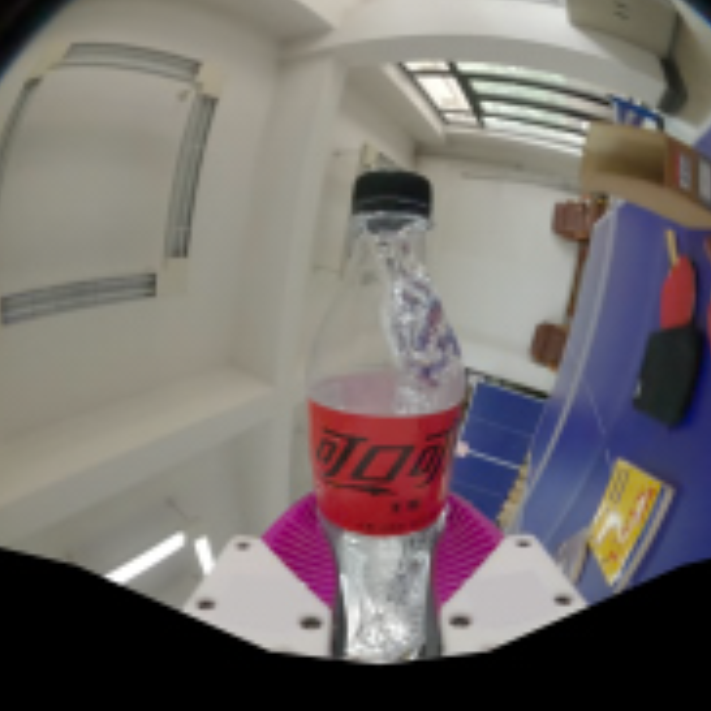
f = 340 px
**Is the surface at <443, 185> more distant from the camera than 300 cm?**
Yes.

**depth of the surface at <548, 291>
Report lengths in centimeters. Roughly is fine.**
515 cm.

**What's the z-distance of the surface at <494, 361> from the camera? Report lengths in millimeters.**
5669 mm.

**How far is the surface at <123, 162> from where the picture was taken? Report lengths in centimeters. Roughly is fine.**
176 cm.

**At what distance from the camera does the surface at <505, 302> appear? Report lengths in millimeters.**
5589 mm.

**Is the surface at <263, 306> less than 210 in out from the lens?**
Yes.

